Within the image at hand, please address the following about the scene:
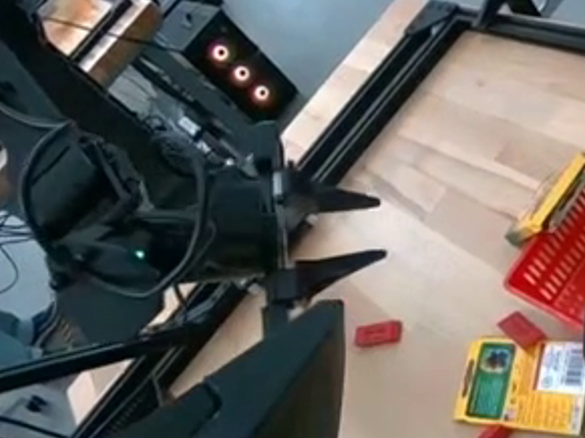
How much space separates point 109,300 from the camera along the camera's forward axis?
0.452 meters

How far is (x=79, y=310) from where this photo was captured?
456 millimetres

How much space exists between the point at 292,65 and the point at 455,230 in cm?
251.7

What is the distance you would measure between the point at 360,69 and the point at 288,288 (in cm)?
51.9

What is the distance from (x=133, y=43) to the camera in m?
1.922

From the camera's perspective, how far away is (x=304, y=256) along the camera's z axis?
0.781 metres

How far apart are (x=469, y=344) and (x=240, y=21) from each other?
137.45 inches

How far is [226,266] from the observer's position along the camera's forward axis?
0.479 m

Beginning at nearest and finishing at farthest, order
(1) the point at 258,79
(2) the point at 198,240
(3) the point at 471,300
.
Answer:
1. (2) the point at 198,240
2. (3) the point at 471,300
3. (1) the point at 258,79

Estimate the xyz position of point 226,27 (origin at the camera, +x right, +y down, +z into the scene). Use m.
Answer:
(-0.248, -0.753, 2.638)

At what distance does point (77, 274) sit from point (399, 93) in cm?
48.9

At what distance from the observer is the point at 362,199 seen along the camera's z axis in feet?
1.959

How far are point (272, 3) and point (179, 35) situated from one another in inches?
43.17

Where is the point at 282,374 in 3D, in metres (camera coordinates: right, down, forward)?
(-0.001, 0.018, 0.078)

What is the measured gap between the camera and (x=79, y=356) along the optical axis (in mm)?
751

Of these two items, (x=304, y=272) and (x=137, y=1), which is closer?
(x=304, y=272)

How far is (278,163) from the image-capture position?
527 mm

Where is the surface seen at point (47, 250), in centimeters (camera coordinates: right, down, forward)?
(-15.0, 2.0, 44.1)

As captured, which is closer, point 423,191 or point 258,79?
point 423,191

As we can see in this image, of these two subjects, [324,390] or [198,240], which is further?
[198,240]

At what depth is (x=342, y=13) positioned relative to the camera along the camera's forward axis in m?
2.999

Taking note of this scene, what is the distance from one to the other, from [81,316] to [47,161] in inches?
4.03

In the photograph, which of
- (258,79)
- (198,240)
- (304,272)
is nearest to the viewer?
(198,240)
